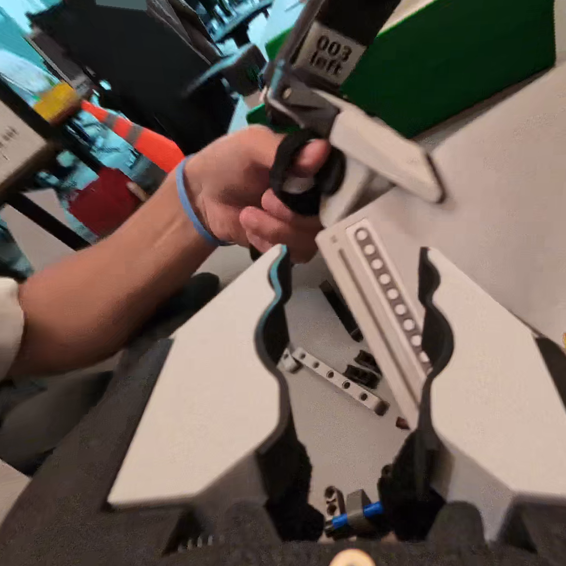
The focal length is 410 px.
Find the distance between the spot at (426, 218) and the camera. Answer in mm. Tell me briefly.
Around 174 mm.
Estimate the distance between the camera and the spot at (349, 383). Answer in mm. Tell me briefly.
The depth is 250 mm.
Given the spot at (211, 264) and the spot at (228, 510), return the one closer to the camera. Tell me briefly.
The closer one is the spot at (228, 510).
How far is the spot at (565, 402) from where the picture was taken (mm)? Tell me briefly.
Close to 67 mm.
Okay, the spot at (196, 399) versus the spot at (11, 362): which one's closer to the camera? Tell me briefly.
The spot at (196, 399) is the nearer one.
